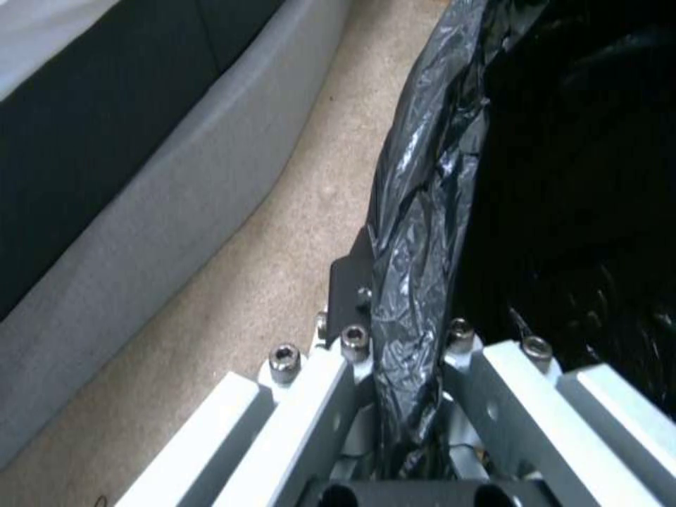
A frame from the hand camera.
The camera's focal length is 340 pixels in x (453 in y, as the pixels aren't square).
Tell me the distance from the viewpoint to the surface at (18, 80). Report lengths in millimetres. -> Its depth is about 279 mm.
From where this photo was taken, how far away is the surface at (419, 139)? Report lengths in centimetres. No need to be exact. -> I'd say 11 cm.
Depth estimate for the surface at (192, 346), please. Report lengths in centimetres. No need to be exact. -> 48 cm, roughly.
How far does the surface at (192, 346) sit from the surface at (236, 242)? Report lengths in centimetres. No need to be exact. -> Around 15 cm, point to point.
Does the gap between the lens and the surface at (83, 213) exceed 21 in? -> No
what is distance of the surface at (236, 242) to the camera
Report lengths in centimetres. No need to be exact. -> Somewhere near 57 cm.
